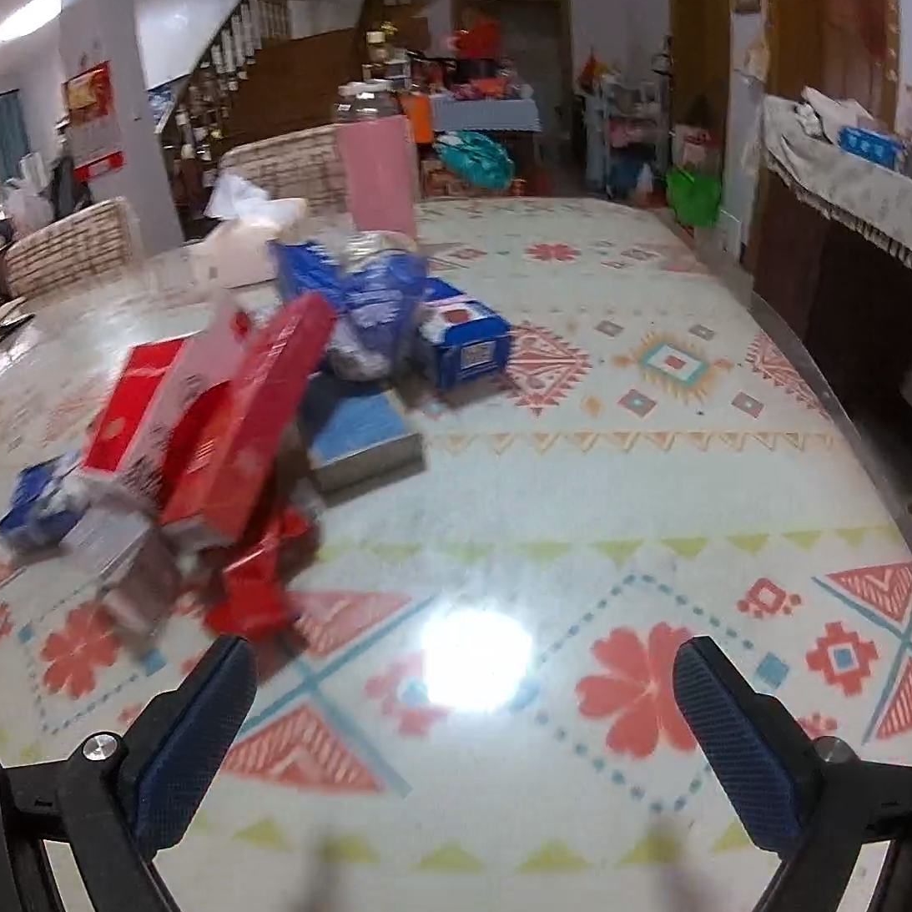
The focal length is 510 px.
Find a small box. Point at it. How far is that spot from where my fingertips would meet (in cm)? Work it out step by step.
Where the fingertips would meet: at (469, 632), depth ≈ 12.9 cm
Small box: at (462, 342), depth ≈ 27.1 cm
Forward = object depth - fingertip depth = 27.1 - 12.9 = 14.2 cm
Right of the fingertips ≈ -0.3 cm
Down from the fingertips ≈ -11.7 cm
Total distance = √(forward² + right² + down²) = √(14.2² + (-0.3)² + (-11.7)²) = 18.4 cm
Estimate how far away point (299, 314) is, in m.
0.23
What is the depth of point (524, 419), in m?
0.27
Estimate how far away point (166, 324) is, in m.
0.42
